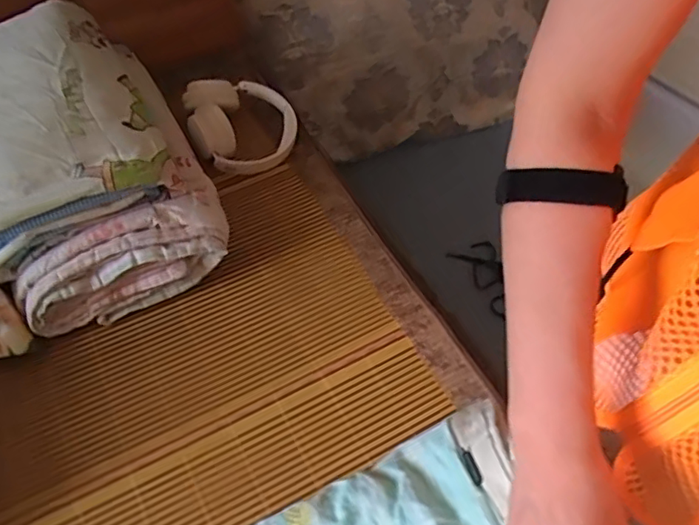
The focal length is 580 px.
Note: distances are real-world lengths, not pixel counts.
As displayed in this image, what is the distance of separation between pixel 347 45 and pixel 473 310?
585mm

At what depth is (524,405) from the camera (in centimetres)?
37.8

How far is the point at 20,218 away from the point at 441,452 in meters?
0.517

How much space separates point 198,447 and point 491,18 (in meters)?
1.115

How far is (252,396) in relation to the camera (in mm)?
679

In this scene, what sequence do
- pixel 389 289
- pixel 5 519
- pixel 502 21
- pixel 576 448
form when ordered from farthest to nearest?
1. pixel 502 21
2. pixel 389 289
3. pixel 5 519
4. pixel 576 448

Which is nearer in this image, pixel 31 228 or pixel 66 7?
pixel 31 228

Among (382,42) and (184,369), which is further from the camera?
(382,42)

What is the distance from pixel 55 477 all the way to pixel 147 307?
216 millimetres

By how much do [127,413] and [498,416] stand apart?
41.3 centimetres

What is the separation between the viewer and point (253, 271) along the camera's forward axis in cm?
78.4

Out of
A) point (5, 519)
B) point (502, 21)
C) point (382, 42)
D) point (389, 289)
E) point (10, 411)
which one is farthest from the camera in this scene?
point (502, 21)

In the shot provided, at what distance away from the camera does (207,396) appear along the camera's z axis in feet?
2.237

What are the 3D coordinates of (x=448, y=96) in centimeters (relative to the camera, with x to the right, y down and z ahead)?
(23.2, -39.2, 136.6)

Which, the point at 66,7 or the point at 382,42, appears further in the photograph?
the point at 382,42

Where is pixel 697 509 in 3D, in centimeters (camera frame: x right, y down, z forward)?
(23.1, 16.4, 41.1)

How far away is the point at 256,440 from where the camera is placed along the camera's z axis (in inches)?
25.74

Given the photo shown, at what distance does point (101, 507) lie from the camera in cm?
59.9

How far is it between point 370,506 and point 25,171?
528mm

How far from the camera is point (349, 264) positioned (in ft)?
2.610

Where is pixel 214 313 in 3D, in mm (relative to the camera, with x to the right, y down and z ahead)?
(-175, 65, 746)

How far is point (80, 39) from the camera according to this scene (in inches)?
31.03

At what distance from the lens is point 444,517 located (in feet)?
1.647
